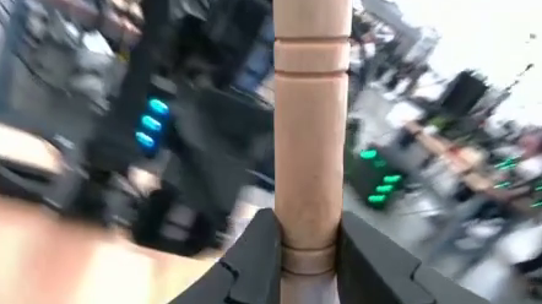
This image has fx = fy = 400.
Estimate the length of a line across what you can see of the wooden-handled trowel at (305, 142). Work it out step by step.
True size ≈ 1.7 cm
Edges: (274, 142), (343, 142)
Apparent size = 343 - 274 = 69 px
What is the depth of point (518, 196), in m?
3.41
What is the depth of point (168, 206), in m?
0.28
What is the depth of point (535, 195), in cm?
352.1
